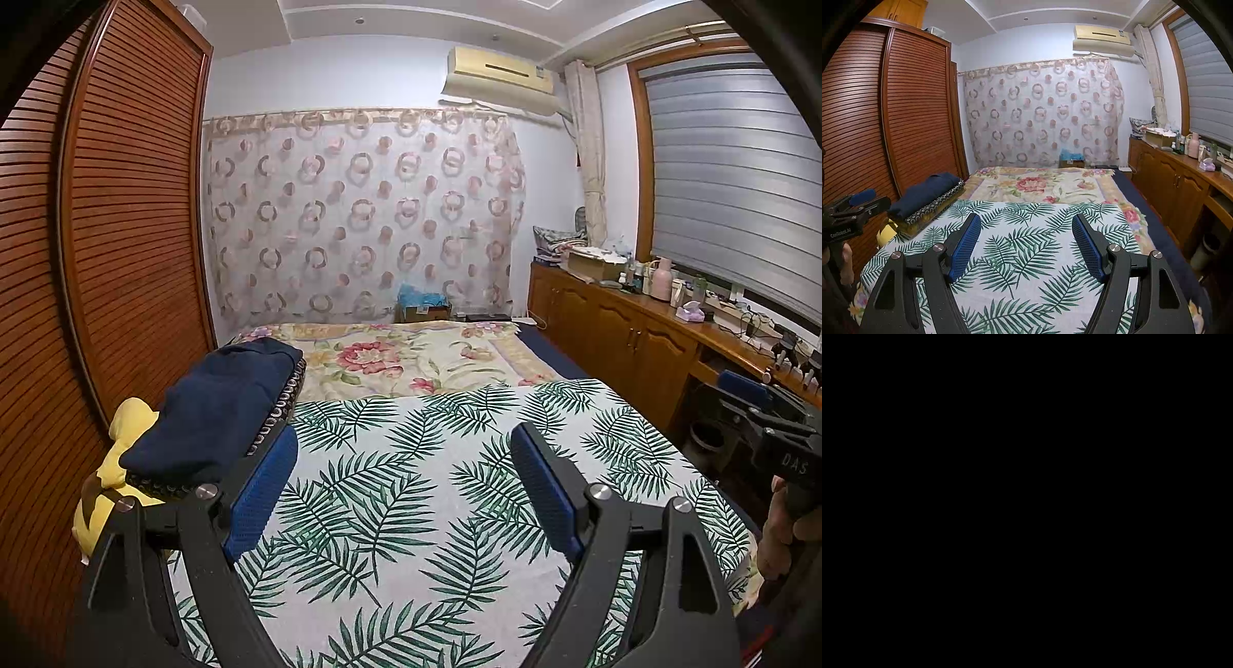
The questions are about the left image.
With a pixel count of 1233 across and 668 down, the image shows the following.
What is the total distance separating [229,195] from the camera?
5.508 ft

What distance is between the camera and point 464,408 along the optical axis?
1.532ft

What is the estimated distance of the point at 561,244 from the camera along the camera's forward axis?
182.8 centimetres

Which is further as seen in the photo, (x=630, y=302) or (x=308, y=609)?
(x=630, y=302)

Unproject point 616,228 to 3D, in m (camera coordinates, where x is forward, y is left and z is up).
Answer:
(1.681, -1.440, 0.797)

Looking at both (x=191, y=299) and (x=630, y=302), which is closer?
(x=191, y=299)

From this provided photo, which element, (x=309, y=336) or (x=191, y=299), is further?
(x=309, y=336)

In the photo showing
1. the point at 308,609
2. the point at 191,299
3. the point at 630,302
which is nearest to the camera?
the point at 308,609

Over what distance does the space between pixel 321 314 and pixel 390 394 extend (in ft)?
4.227

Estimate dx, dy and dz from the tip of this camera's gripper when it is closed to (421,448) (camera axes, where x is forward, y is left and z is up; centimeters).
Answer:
(25.3, -2.4, -9.3)

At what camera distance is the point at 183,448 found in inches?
9.15

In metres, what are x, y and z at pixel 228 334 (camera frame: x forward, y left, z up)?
(2.042, 1.247, 0.088)

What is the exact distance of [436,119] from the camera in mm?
1704

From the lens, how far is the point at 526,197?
78.36 inches

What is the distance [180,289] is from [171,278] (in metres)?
0.072

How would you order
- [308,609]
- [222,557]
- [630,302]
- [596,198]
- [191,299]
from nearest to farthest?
[222,557]
[308,609]
[191,299]
[630,302]
[596,198]

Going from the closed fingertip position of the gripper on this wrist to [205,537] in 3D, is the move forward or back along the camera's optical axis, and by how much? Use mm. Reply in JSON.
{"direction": "back", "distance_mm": 77}

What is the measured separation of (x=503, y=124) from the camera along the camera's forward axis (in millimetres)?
1738

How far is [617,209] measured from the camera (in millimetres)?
1624

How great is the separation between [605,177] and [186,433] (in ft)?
8.182

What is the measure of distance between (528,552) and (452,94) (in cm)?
230.7

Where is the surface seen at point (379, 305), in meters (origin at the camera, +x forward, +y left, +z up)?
(2.143, 0.154, 0.275)

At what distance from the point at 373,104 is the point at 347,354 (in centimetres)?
163.4

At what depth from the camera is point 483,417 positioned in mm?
444

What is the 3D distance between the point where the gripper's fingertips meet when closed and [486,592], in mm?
205

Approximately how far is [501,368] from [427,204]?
4.242 feet

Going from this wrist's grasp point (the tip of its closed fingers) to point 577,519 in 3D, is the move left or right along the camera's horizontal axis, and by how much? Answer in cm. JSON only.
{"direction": "right", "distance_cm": 4.4}
